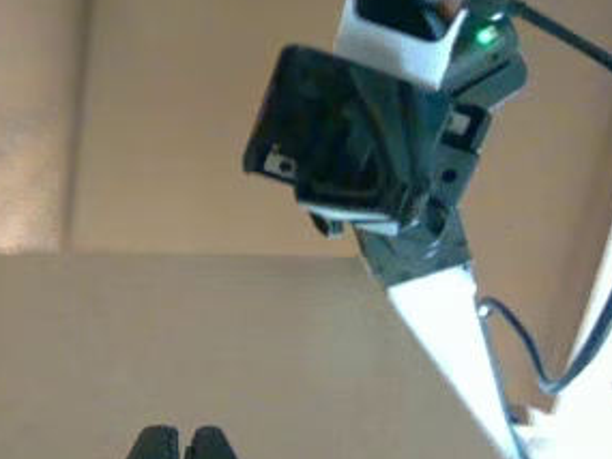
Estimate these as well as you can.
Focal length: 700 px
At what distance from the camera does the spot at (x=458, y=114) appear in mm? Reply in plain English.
I'd say 341 millimeters.
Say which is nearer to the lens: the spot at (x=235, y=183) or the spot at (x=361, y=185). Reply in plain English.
The closer one is the spot at (x=361, y=185).
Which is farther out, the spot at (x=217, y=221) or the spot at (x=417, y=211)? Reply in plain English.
The spot at (x=217, y=221) is further.
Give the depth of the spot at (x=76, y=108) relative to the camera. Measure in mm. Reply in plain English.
Depth: 884 millimeters.
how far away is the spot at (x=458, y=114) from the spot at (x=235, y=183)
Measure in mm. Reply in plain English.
It comes to 713 millimeters.
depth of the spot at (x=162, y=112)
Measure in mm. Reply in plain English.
The depth is 994 millimeters.
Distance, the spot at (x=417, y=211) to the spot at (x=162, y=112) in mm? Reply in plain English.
Somewhere around 789 millimeters.
